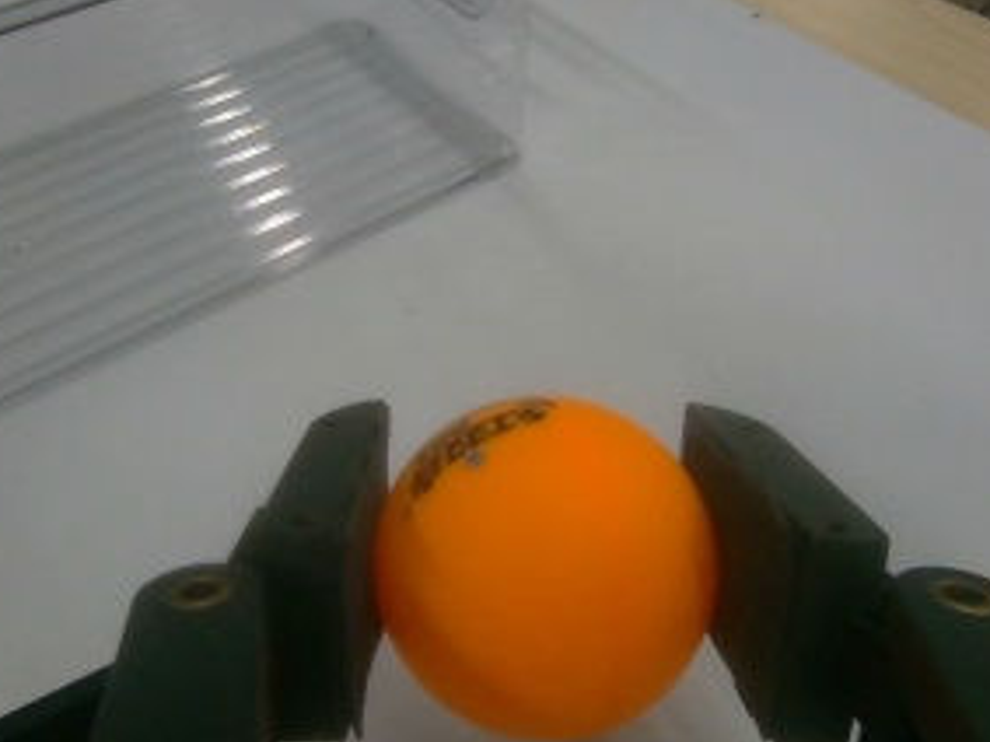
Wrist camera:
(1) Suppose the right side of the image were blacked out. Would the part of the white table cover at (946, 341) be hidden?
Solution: yes
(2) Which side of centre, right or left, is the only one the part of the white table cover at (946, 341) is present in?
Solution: right
